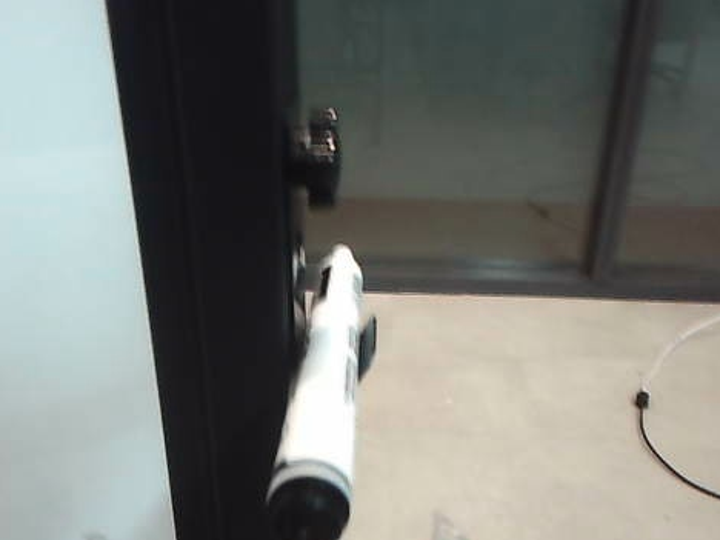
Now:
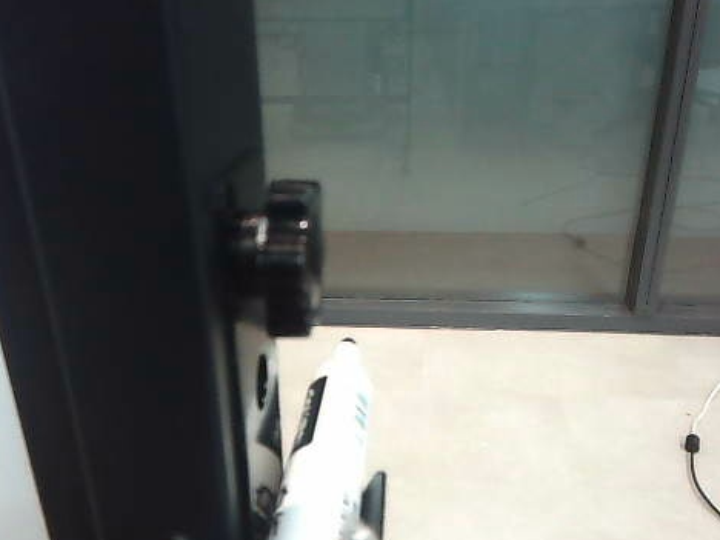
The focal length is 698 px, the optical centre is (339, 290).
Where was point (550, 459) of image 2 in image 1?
[510, 414]
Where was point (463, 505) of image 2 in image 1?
[429, 456]
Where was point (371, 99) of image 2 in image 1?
[344, 67]
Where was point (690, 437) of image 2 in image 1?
[640, 394]
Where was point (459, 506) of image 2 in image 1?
[425, 458]
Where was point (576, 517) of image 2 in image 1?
[533, 467]
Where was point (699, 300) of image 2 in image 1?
[653, 267]
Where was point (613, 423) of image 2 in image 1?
[569, 382]
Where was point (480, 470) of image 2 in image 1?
[445, 424]
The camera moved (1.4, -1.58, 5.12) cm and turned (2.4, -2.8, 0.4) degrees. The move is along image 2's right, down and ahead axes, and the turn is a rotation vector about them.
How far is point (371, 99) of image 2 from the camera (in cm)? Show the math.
Match in image 1: (344, 67)
Lens distortion: small
Without the rotation = (344, 67) rotated by (-2.4, 2.8, -0.4) degrees = (376, 98)
Disparity in x = 376 - 371 = 5 px, too small to triangulate
Depth ≈ 164.7 cm
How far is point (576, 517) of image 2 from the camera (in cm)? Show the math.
Match in image 1: (533, 467)
Lens distortion: small
Without the rotation = (533, 467) rotated by (-2.4, 2.8, -0.4) degrees = (574, 500)
Disparity in y = 500 - 517 = -17 px
Pixels from centre = 500 - 290 = 210 px
Depth = (focal length · move down - pixels from centre · move ahead) / disparity = (698 · (-1.58) - 210 · 5.12) / (-17) = (-1102.84 - 1075.2) / (-17) = -2178.04 / (-17) = 128.1 cm
